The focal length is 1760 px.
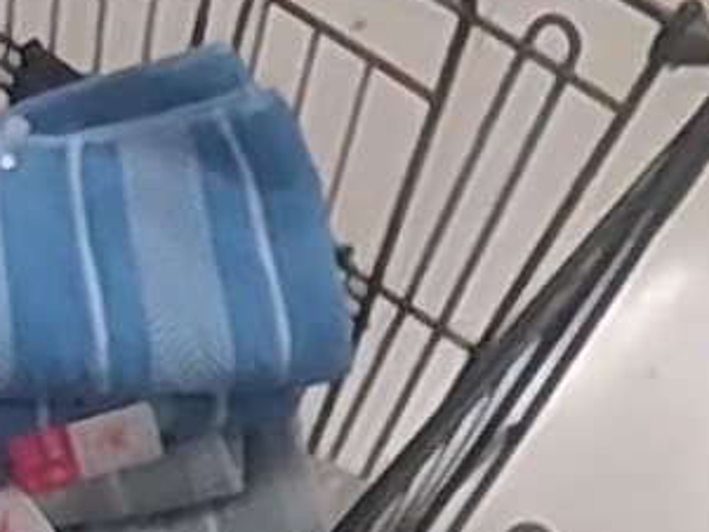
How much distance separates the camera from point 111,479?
84.6cm

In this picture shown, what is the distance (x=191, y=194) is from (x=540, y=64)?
0.581 ft

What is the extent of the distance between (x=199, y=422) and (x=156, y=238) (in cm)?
9.1

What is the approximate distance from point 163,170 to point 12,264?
88mm

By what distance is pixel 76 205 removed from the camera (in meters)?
0.845

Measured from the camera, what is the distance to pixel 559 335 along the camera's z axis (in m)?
0.837

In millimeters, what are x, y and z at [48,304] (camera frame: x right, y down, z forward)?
(-143, 18, 815)

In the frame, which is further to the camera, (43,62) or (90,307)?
(43,62)

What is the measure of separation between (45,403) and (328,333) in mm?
136

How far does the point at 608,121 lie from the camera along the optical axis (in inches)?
32.04

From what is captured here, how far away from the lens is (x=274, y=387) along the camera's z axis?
32.42 inches

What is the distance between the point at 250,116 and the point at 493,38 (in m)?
0.119

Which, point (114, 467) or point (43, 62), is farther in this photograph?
point (43, 62)

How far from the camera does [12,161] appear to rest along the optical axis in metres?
0.872

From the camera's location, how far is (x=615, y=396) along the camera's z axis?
2083 millimetres

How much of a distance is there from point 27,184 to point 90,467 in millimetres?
143

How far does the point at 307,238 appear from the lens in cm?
83.8

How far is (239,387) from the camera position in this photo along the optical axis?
0.817 metres

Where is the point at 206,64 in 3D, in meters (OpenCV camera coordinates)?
(-0.073, -0.099, 0.864)

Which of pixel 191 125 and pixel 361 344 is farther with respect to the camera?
pixel 361 344

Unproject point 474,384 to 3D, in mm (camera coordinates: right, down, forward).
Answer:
(58, 57, 857)
